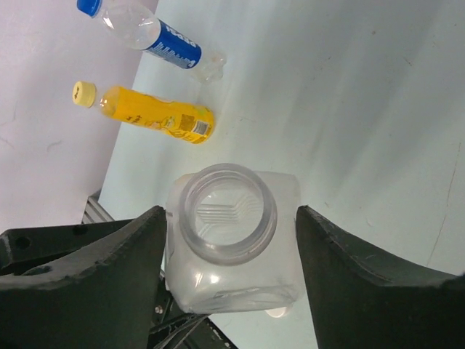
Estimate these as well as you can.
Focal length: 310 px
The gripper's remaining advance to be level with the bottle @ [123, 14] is 32.6 centimetres.
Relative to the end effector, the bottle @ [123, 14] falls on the left.
